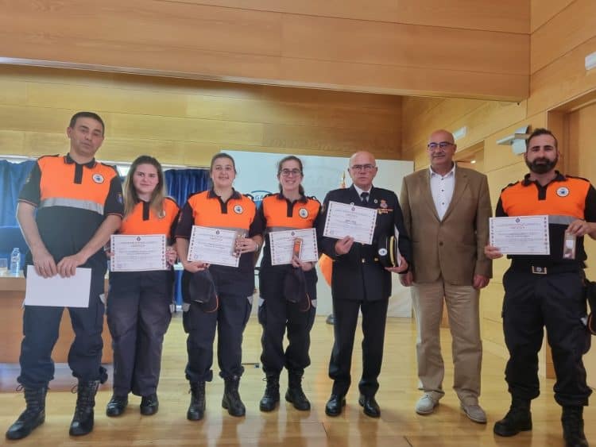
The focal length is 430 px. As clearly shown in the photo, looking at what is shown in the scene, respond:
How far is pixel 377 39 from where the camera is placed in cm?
373

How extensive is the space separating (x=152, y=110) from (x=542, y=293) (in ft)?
19.2

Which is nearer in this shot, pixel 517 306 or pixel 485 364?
pixel 517 306

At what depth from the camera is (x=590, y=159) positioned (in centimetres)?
333

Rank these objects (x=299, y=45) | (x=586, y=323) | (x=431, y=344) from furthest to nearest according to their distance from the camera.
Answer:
(x=299, y=45), (x=431, y=344), (x=586, y=323)

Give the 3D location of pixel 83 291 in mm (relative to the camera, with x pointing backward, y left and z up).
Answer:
(-2271, 1127, -360)

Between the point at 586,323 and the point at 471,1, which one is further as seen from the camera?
the point at 471,1

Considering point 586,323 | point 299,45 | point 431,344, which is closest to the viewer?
point 586,323

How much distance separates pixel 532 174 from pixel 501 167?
6.10 feet

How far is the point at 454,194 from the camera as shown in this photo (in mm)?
2742

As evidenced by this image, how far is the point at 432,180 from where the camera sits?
2.86 metres

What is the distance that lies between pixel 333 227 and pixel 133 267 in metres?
1.15

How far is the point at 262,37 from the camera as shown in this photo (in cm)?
360

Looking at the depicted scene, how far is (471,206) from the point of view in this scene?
2.72m

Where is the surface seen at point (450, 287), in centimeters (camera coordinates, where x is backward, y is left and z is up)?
(-273, -97, -40)

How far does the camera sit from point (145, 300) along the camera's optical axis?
2504 mm

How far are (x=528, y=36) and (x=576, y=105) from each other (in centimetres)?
89

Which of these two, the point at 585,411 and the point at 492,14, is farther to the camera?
the point at 492,14

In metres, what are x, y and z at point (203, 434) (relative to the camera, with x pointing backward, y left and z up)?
(-2.34, 0.51, -1.14)

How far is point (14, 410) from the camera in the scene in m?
2.63

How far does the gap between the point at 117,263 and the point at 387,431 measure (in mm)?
1788

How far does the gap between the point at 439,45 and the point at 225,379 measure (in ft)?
10.7

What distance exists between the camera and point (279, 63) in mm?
3609
